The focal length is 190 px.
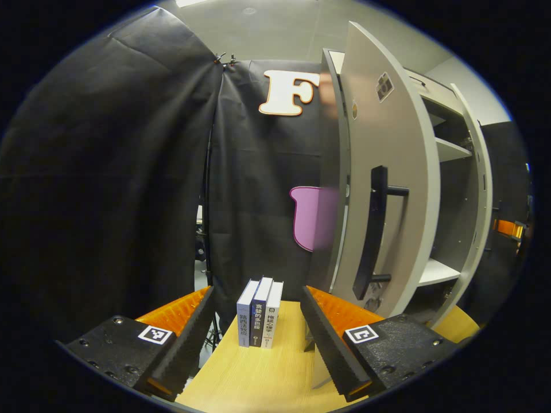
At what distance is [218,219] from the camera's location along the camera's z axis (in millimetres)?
706

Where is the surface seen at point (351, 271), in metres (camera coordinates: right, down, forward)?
(0.137, 0.128, 0.288)

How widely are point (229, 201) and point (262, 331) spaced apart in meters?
0.556

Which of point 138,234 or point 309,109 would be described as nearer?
point 138,234

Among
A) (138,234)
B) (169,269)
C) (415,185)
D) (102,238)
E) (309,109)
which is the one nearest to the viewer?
(415,185)

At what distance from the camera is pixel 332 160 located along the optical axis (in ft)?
1.415

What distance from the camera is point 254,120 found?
2.275ft

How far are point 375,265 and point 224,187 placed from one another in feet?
2.126

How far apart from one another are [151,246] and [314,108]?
0.864 meters

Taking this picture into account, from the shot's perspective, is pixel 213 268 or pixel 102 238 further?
pixel 213 268

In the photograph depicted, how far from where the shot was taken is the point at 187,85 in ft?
1.532

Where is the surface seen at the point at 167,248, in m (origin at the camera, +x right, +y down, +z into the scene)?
(-0.367, 0.163, 0.537)

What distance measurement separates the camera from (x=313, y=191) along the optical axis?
0.714 metres

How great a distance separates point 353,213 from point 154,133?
55.7 centimetres

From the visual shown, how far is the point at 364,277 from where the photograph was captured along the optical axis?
0.143m

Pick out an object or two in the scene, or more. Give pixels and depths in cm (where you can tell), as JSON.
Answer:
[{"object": "wooden table", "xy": [248, 373]}, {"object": "long black handle", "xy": [374, 235], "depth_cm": 13.9}]

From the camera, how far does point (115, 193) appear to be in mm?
318

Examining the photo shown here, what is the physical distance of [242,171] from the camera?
2.343 ft
